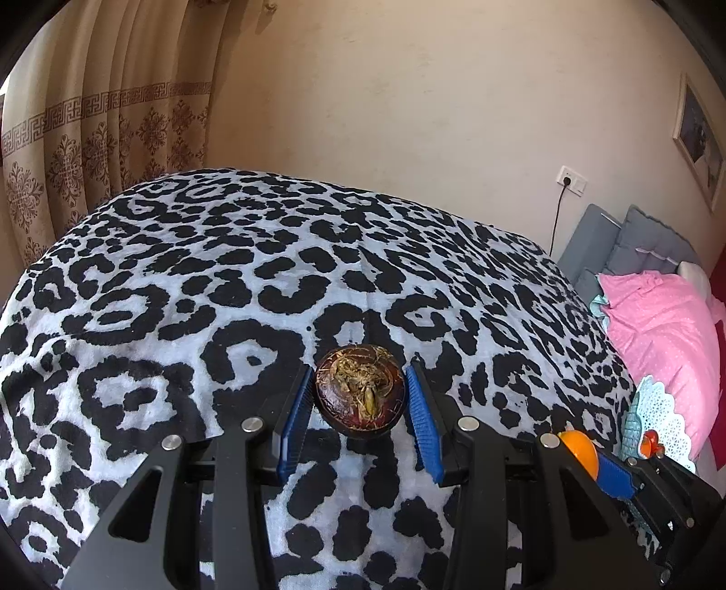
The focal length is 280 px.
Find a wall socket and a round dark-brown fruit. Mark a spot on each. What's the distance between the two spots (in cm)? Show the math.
Wall socket: pixel (578, 181), depth ≈ 89.3 cm
Round dark-brown fruit: pixel (359, 380), depth ≈ 10.6 cm
Gap across the image ≈ 114.8 cm
Depth gap = 89.3 - 10.6 = 78.7 cm
Distance = sqrt(gap across the image^2 + depth gap^2) = sqrt(114.8^2 + 78.7^2) = 139.2 cm
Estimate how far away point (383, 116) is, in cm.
83.8
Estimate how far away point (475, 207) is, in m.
1.02
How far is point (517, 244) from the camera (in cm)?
43.9
